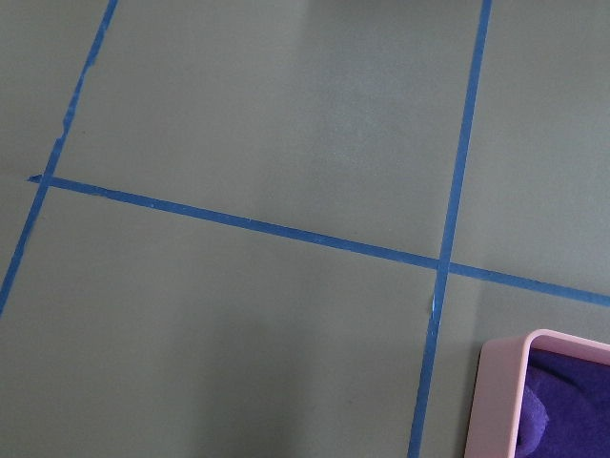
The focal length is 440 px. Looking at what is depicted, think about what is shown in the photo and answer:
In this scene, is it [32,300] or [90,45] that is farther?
[90,45]

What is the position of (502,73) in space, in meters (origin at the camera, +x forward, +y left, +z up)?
(0.460, -0.206, 0.161)

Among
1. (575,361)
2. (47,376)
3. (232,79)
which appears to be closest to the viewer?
(575,361)

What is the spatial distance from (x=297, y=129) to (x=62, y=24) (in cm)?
28.8

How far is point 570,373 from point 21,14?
656 mm

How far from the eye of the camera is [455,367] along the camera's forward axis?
39.9 cm

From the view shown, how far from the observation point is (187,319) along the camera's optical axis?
16.10 inches

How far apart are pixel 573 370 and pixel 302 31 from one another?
0.415 m

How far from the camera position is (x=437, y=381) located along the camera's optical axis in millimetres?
397

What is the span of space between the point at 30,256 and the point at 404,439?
390 mm

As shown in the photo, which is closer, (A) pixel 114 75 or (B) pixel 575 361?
(B) pixel 575 361

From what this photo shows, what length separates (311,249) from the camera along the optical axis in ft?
1.388

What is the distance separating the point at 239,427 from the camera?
0.389m

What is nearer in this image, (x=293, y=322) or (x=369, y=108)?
(x=293, y=322)

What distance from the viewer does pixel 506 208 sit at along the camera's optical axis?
0.429 m

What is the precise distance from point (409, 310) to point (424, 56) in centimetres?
26.5

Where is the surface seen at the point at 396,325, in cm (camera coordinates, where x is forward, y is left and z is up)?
(40.7, -8.4, -9.1)

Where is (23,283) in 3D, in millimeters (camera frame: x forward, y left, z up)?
(420, 270, -54)

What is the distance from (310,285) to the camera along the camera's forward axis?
41.5 cm

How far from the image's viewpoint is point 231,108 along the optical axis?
0.456 meters

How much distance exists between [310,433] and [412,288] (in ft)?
0.522

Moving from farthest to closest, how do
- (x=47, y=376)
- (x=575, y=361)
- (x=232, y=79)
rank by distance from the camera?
(x=232, y=79) > (x=47, y=376) > (x=575, y=361)

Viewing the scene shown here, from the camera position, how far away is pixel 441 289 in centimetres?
41.4
